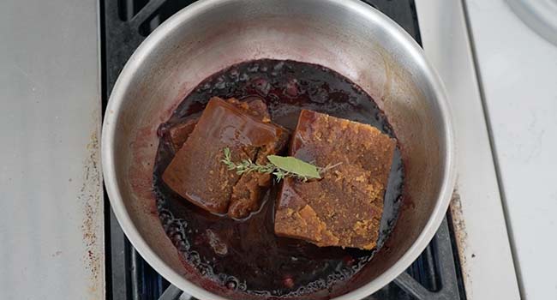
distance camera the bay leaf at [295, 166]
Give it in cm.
Approximately 72.2 cm.
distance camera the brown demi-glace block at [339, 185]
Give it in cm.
Approximately 73.7 cm.
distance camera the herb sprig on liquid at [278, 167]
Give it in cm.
Approximately 72.8 cm.
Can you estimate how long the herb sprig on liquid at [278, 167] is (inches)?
around 3.5 in
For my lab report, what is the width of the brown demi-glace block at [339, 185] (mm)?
Somewhere near 77 mm.
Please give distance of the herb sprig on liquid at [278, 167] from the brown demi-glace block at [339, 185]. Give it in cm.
Around 5.1 cm.
